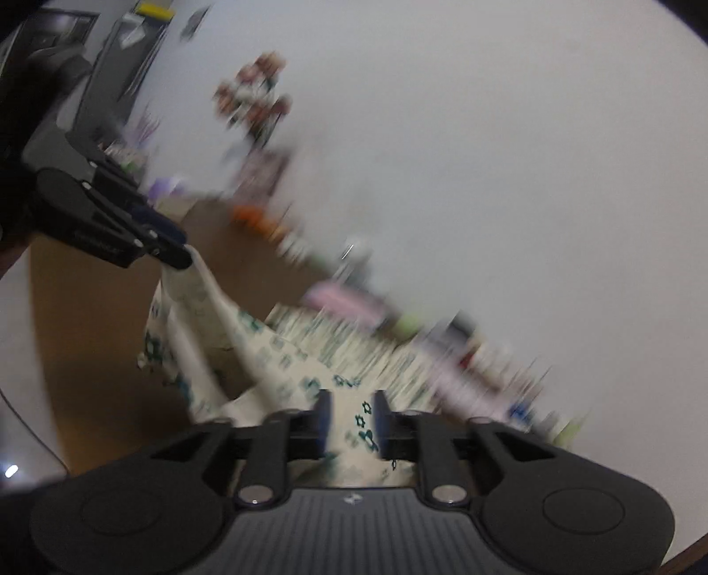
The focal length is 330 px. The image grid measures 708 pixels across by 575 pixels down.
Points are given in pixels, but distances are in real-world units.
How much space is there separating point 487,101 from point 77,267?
0.901m

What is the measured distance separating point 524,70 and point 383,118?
0.402 meters

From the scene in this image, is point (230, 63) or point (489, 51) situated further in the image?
point (230, 63)

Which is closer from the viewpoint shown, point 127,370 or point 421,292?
point 127,370

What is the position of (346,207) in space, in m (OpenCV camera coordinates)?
(-0.011, -0.311, 0.870)

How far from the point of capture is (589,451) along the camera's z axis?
0.537 metres

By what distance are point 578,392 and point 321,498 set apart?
0.709 m

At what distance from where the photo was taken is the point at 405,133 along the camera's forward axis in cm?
74.7

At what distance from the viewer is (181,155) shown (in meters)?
1.385

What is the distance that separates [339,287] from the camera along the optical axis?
2.422ft

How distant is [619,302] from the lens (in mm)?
505

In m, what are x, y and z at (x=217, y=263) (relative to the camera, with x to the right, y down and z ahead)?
(-0.267, -0.118, 0.627)

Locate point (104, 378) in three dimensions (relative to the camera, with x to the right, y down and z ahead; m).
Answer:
(-0.259, 0.059, 0.276)

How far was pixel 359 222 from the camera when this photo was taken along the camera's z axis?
85.2 centimetres

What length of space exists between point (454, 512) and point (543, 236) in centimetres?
69.9

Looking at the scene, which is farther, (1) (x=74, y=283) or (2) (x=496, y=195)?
(2) (x=496, y=195)

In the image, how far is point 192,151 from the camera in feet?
4.329

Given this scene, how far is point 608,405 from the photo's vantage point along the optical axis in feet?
1.710

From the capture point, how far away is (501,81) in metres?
0.581

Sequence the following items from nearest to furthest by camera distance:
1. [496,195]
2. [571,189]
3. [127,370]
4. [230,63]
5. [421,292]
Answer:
[127,370]
[571,189]
[496,195]
[421,292]
[230,63]

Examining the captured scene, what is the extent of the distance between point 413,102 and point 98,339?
2.805 feet

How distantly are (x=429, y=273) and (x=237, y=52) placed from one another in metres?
1.411

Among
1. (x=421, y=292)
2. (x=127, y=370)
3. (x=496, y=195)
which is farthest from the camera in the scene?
(x=421, y=292)
